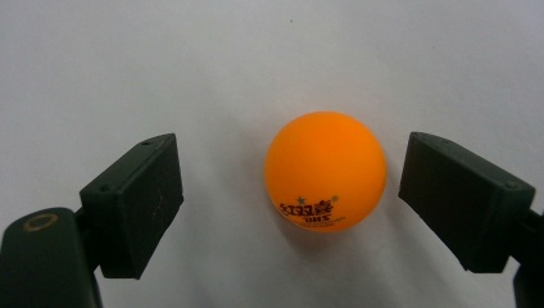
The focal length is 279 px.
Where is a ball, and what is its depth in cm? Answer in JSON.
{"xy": [325, 171], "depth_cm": 7.8}
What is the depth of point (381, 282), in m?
0.11
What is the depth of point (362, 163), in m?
0.08
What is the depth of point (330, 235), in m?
0.11
